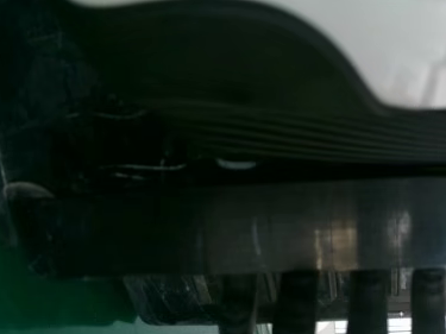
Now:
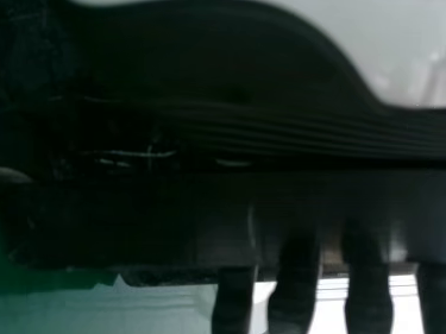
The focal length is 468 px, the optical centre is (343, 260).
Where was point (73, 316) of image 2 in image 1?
out of view
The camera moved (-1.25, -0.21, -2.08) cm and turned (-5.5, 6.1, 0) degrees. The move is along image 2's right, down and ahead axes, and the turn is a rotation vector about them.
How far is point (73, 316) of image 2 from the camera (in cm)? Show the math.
In image 1: out of view, so can't triangulate
Depth ≈ 24.1 cm
